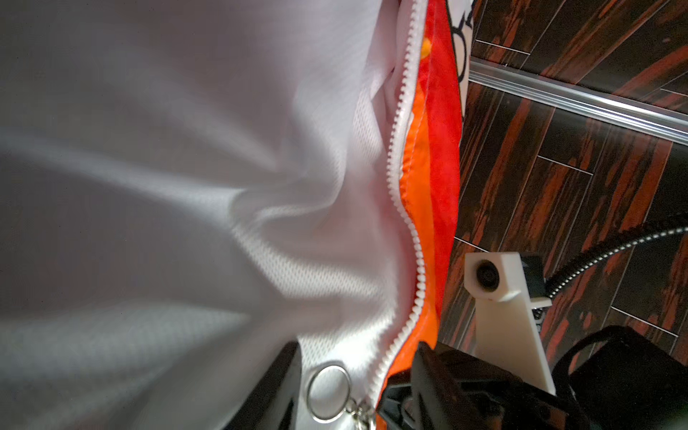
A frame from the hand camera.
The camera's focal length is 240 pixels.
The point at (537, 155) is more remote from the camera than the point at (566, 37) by 0.113 m.
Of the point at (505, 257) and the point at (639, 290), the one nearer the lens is the point at (505, 257).
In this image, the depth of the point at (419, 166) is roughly 0.118 m.
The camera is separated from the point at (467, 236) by 0.552 m.
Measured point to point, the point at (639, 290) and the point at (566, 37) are 0.475 m apart.
